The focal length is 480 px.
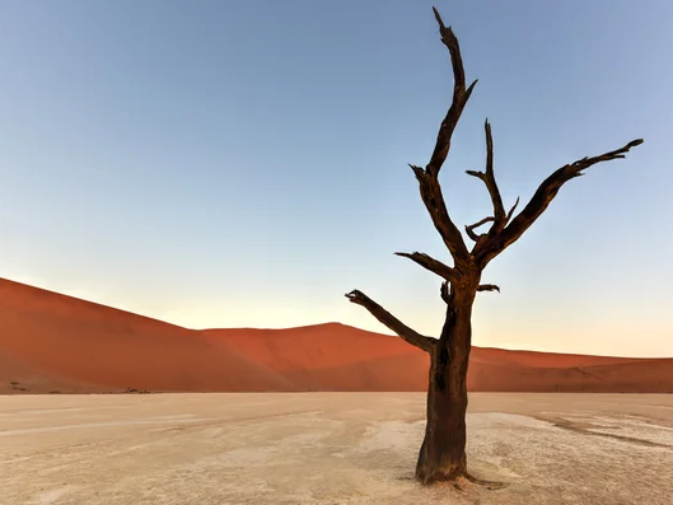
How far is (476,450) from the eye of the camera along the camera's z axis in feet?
30.0

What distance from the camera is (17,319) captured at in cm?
4785

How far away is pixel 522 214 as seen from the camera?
6166 mm

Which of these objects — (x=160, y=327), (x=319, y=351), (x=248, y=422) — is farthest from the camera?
(x=319, y=351)

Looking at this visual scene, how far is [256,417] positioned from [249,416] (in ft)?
1.86

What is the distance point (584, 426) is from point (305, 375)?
54288mm

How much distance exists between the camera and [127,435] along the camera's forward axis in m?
11.2

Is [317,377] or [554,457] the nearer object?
[554,457]

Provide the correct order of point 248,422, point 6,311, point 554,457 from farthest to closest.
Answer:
point 6,311 > point 248,422 > point 554,457

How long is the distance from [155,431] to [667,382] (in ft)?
180

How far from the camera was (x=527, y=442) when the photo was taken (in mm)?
10346

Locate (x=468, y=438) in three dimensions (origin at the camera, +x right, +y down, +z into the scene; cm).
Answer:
(301, 422, 1082)

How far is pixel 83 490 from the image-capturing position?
6138mm

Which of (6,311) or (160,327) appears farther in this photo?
(160,327)

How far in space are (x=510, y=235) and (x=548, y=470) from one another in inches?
154

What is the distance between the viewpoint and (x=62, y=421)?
46.5 feet

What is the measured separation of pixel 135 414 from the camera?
55.6 feet

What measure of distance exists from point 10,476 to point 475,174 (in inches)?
299

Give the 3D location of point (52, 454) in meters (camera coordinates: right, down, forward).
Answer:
(-4.97, 3.56, 8.64)

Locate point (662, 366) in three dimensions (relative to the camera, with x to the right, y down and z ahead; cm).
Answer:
(3731, 1312, 5376)

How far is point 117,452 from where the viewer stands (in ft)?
29.6

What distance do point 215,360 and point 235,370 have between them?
9.82 feet

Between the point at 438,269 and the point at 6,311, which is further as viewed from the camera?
the point at 6,311
